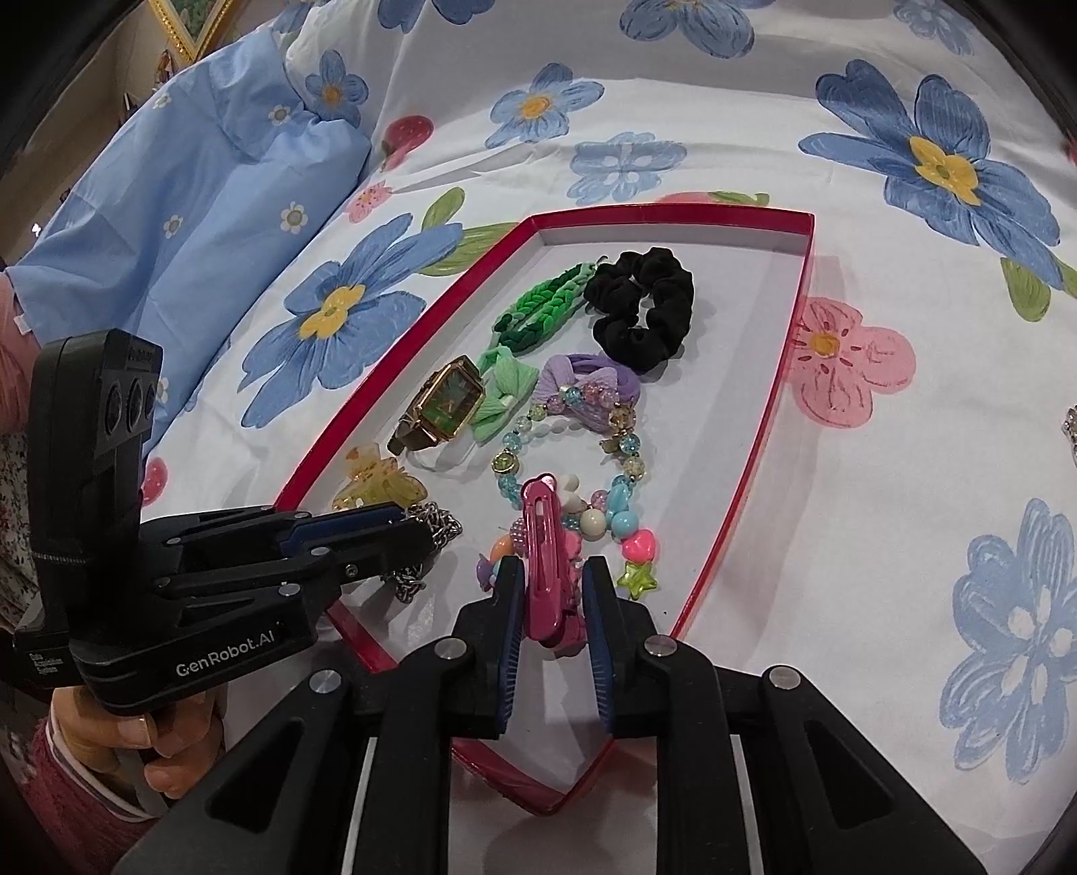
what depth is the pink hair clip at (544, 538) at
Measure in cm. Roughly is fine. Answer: approx. 13 cm
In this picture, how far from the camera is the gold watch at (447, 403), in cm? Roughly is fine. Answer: approx. 19 cm
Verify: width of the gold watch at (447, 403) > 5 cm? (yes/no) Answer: no
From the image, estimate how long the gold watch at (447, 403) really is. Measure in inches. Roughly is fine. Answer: approx. 2 in
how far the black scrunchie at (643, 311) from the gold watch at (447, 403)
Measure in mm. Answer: approx. 103 mm
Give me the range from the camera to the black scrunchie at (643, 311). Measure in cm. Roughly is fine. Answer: approx. 19 cm
